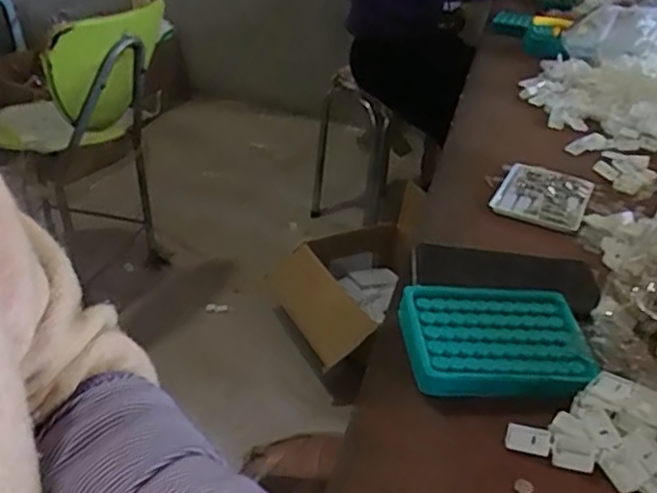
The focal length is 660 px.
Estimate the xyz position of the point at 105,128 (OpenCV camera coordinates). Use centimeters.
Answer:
(-53.2, -28.1, 156.5)

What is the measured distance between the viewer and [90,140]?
1539 mm

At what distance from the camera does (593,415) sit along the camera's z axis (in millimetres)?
453

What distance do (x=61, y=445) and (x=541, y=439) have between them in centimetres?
29.9

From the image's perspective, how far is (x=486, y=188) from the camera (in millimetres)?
819

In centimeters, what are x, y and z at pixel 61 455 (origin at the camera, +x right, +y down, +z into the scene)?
(-12.5, 9.8, 30.7)

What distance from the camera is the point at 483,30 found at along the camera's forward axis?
170.8cm

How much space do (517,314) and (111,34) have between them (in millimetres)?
1164

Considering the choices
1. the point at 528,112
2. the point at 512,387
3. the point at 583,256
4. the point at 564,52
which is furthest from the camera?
the point at 564,52

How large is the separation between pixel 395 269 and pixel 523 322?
1.322m

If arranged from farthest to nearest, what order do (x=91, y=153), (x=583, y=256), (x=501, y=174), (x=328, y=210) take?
1. (x=328, y=210)
2. (x=91, y=153)
3. (x=501, y=174)
4. (x=583, y=256)

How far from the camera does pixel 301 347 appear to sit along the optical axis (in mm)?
1672

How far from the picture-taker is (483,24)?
168.7cm

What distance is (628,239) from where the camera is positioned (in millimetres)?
662

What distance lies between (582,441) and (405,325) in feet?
0.494

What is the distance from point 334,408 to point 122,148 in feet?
2.971

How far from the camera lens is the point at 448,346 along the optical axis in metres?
0.494

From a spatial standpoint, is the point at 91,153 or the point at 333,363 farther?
the point at 91,153

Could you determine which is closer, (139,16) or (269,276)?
(139,16)

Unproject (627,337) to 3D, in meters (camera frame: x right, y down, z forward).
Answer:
(0.214, 0.065, 0.469)

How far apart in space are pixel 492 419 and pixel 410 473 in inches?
3.05

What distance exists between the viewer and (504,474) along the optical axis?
421 millimetres

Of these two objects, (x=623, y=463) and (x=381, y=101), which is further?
(x=381, y=101)
